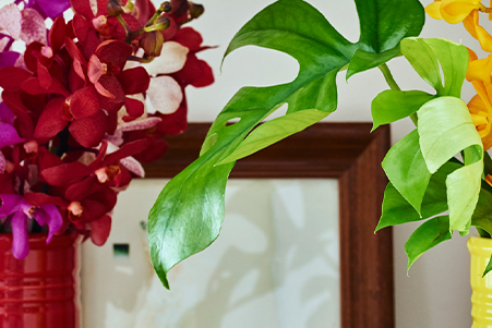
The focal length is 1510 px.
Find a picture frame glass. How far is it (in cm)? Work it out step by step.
Location: (223, 280)
Edges: (83, 306), (338, 256)
Span in pixels = √((338 - 83)² + (306 - 256)²) = 260 px
Real span ≈ 18.0 cm
Depth = focal length · real span / span in pixels = 1510 · 18.0 / 260 = 104.5 cm
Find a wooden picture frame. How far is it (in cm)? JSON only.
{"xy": [357, 294], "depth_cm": 104.0}
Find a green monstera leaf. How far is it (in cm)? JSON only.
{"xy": [299, 97], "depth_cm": 79.7}
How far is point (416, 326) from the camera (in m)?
1.071
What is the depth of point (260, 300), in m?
1.049
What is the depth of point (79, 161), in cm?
90.1
